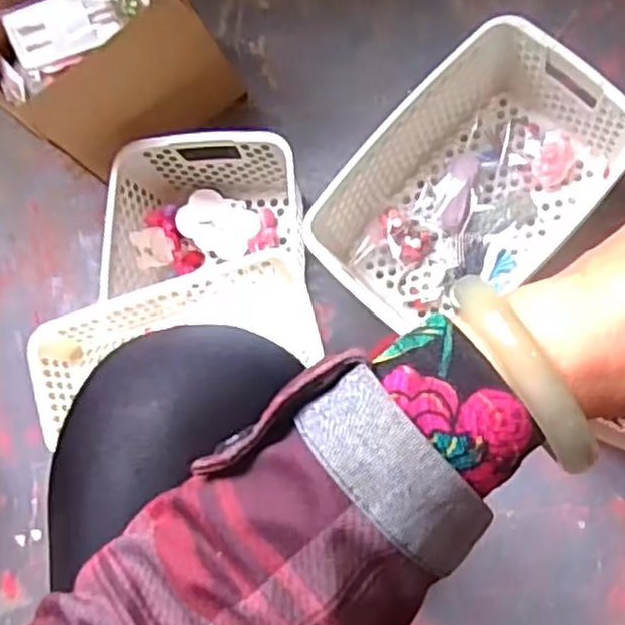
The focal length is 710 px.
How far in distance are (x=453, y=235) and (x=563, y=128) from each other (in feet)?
0.53

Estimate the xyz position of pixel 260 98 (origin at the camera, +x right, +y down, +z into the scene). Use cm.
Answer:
(-5.6, -24.2, 86.2)

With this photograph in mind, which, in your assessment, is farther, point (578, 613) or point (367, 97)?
point (367, 97)

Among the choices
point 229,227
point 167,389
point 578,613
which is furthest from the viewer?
point 229,227

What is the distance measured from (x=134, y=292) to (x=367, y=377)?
23.20 inches

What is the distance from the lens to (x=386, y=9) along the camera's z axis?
85.8 cm

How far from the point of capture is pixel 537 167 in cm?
73.4

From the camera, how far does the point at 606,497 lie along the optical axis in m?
0.67

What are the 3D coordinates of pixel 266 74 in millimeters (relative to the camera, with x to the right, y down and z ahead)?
(-49, -271, 869)

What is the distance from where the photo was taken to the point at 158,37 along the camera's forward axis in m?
0.74

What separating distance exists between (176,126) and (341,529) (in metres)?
0.69

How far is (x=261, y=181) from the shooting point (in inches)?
32.28

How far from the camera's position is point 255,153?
2.509 feet

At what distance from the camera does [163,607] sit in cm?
22.7

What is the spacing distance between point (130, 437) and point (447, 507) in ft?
0.46

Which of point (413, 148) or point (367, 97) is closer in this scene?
point (413, 148)

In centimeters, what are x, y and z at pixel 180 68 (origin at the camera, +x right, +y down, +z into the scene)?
(-12.9, -24.3, 77.1)

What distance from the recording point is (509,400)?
0.20m

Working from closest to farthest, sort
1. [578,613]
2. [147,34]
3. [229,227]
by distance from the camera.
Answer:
[578,613], [147,34], [229,227]

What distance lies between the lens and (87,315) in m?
0.72

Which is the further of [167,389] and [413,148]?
[413,148]

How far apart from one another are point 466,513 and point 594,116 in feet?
1.92

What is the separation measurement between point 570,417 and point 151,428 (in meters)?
0.16
